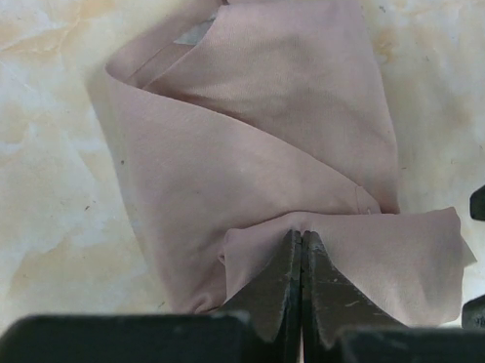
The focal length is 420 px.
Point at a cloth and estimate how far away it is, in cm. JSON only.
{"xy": [253, 114], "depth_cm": 15.3}
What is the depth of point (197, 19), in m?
0.15
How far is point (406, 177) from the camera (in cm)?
18.6
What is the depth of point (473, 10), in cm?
20.4
